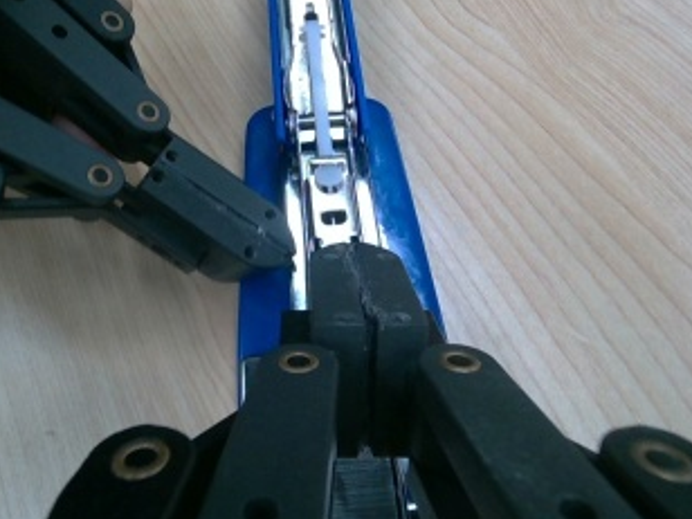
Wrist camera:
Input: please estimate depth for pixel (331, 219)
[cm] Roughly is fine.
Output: Maybe 11 centimeters.
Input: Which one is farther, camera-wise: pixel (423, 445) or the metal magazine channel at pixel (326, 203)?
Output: Farther: the metal magazine channel at pixel (326, 203)
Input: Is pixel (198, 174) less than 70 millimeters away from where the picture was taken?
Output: Nope
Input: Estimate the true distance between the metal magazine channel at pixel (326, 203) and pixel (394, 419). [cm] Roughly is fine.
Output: Estimated: 5 centimeters.
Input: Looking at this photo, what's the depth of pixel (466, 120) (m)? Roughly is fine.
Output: Roughly 0.17 meters.
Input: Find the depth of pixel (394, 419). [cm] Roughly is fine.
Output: About 8 centimeters.
